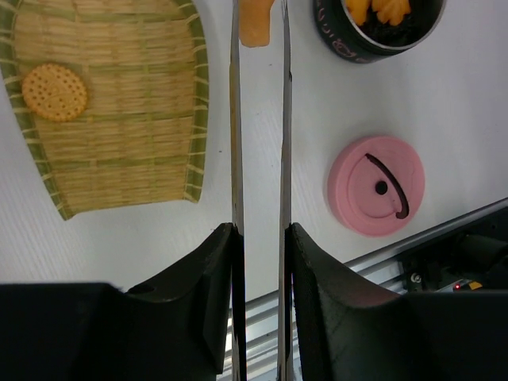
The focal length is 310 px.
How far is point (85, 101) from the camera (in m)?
0.279
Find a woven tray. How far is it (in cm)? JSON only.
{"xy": [132, 150], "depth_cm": 29.7}
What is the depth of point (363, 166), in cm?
35.9
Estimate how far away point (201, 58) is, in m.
0.284
